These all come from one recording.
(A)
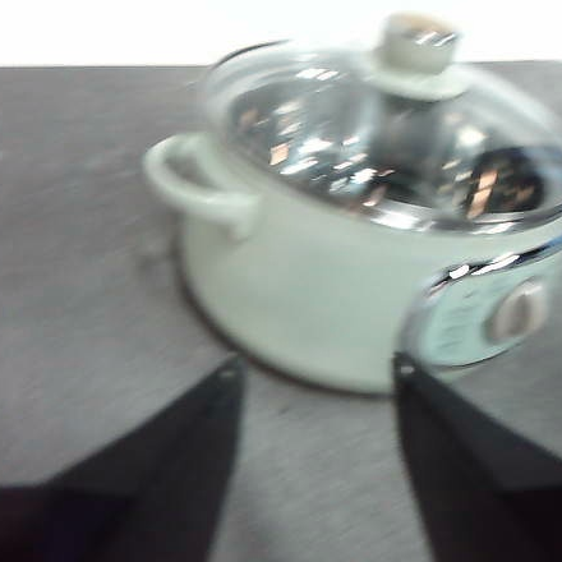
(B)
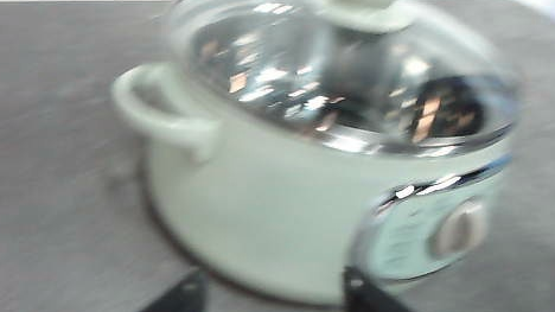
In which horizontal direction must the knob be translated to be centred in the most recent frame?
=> Left
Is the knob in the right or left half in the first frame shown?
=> Right
